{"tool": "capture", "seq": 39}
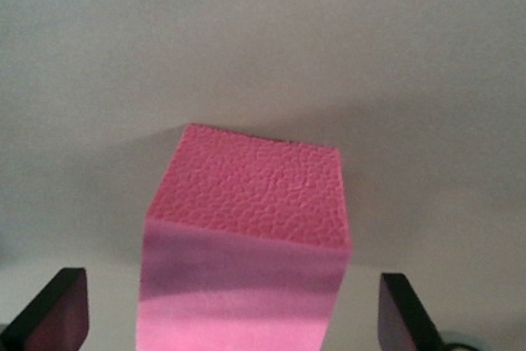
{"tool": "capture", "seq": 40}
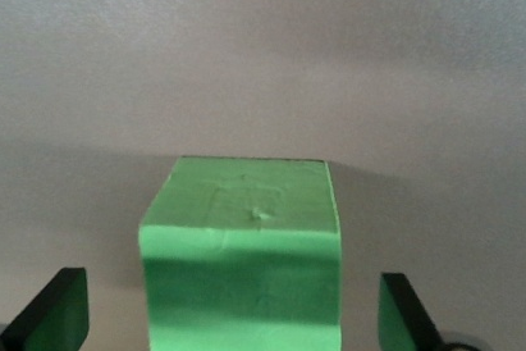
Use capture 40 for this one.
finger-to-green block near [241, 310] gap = 1.5 centimeters
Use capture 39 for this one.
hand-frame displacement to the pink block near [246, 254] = right by 0.5 centimeters, then up by 2.2 centimeters, then back by 1.7 centimeters
